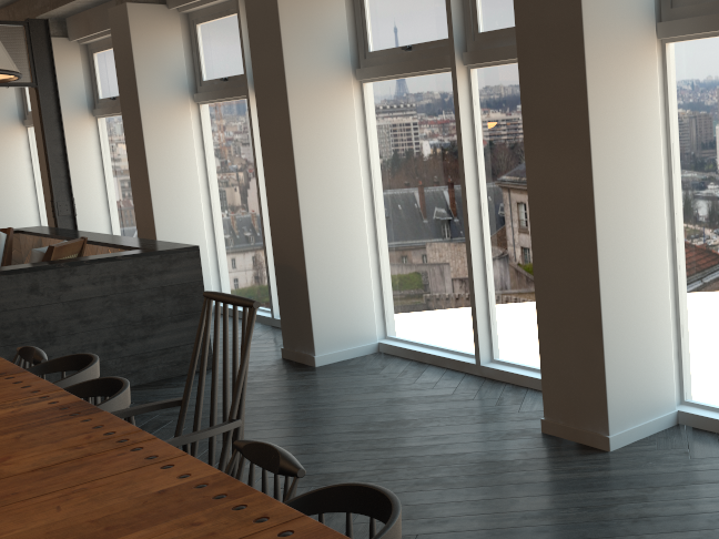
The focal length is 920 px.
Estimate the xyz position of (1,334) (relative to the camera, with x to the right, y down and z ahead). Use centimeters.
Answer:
(-190, 36, 629)

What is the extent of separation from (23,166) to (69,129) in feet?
9.28

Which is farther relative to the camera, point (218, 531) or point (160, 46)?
point (160, 46)

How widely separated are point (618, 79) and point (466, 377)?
235 cm

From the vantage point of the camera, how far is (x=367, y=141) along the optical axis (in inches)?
260

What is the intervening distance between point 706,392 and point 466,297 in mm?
1972

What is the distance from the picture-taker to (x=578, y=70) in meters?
3.89

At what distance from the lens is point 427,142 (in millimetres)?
5993

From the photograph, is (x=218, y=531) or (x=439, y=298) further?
(x=439, y=298)

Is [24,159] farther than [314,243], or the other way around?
[24,159]

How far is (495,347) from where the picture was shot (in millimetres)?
5687

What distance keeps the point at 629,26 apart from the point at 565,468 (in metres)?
1.97

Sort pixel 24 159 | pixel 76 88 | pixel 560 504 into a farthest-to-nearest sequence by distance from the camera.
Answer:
pixel 24 159, pixel 76 88, pixel 560 504

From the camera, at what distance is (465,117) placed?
18.1 feet

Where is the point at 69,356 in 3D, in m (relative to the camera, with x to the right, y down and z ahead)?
(-1.00, 0.32, 3.98)

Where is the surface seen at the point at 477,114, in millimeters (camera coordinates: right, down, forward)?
(656, -904, 5493)

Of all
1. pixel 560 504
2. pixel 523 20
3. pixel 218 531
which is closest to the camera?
pixel 218 531

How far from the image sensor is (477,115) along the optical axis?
18.0ft

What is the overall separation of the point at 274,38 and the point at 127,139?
10.4 ft

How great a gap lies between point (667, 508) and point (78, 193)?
9105mm

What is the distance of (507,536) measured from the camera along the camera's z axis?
134 inches

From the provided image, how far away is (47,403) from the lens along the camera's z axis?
2.98m

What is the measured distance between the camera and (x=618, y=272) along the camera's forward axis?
4.03 meters
